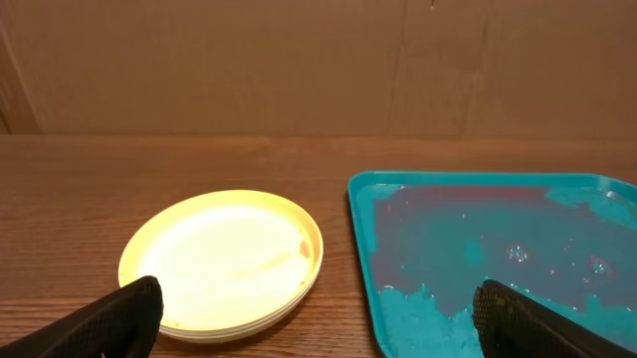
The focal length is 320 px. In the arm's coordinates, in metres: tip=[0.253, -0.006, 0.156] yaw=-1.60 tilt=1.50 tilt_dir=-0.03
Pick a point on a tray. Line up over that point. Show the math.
Tray: pixel (360, 229)
Going straight down, the gripper lands: below the picture
Gap right in the picture ≈ 0.052 m
Gap up in the picture ≈ 0.230 m
Picture right, in the arm's axes = (cos(yaw), sin(yaw)) = (cos(-1.60), sin(-1.60)) = (-0.029, -1.000)
Picture up, in the arm's axes = (-sin(yaw), cos(yaw)) = (1.000, -0.029)
Move = gap right × picture right + gap up × picture up = 0.052 × (-0.029, -1.000) + 0.230 × (1.000, -0.029) = (0.228, -0.059) m
Goal = tip + move = (0.253, -0.006) + (0.228, -0.059) = (0.481, -0.065) m
Length of the move = √(0.228² + (-0.059)²) = 0.236 m
Lined up to begin with (within 0.02 m)? 0.236 ≥ 0.02, so no
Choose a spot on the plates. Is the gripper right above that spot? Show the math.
Plates: pixel (224, 260)
Going straight down, the gripper lands: below the picture
Gap right in the picture ≈ -0.089 m
Gap up in the picture ≈ 0.171 m
Picture right, in the arm's axes = (cos(yaw), sin(yaw)) = (cos(-1.60), sin(-1.60)) = (-0.029, -1.000)
Picture up, in the arm's axes = (-sin(yaw), cos(yaw)) = (1.000, -0.029)
Move = gap right × picture right + gap up × picture up = -0.089 × (-0.029, -1.000) + 0.171 × (1.000, -0.029) = (0.174, 0.084) m
Goal = tip + move = (0.253, -0.006) + (0.174, 0.084) = (0.427, 0.078) m
Length of the move = √(0.174² + 0.084²) = 0.193 m
Lined up (within 0.02 m)? 0.193 ≥ 0.02, so no
